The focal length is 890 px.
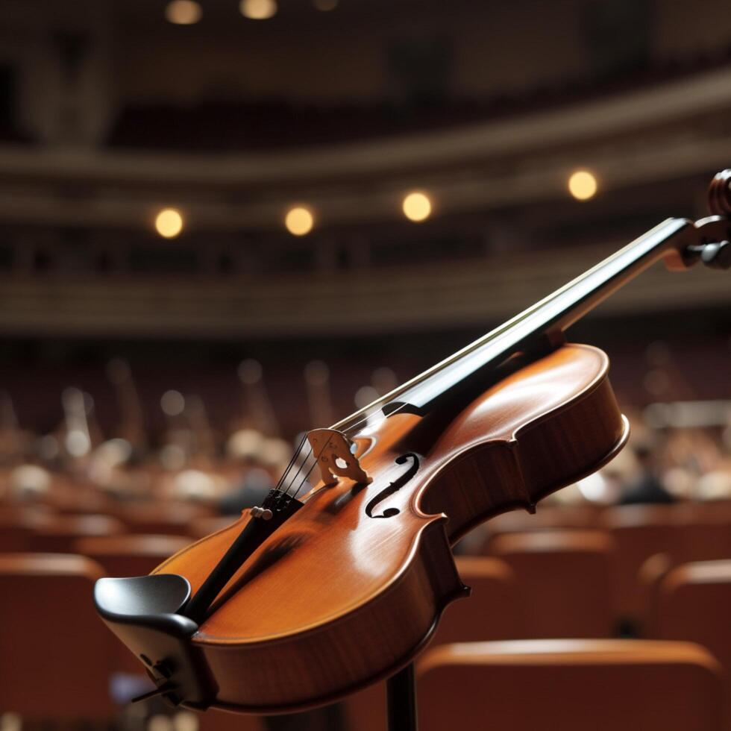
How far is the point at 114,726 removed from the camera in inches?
86.7

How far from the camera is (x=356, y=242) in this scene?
13.4 m

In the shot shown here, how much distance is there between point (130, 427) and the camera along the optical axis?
11.3 m

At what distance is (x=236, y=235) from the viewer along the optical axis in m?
13.5

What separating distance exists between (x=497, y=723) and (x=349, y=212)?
38.4 ft

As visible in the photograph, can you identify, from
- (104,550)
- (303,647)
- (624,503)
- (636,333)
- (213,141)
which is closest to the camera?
(303,647)

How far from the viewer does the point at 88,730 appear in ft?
9.11

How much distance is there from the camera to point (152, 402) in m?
12.2

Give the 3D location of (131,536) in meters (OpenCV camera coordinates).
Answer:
(-0.87, 0.64, 3.31)

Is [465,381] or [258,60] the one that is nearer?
[465,381]

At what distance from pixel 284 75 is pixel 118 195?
12.9ft

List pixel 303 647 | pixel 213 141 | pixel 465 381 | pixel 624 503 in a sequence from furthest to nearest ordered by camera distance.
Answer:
pixel 213 141, pixel 624 503, pixel 465 381, pixel 303 647

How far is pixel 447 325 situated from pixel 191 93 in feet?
20.9

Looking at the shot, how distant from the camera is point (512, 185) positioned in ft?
38.1

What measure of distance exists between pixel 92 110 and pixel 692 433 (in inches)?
392

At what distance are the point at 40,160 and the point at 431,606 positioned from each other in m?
12.6

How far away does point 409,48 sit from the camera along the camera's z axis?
47.0 feet

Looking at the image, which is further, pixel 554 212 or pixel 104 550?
pixel 554 212

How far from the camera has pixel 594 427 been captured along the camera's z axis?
1.01m

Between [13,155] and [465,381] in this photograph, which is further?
[13,155]

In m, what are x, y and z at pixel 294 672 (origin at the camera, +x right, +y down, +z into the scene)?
(-0.05, 0.23, 0.68)

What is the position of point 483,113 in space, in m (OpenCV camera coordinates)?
(1.71, -3.65, 12.92)

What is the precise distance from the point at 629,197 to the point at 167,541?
10.3 m
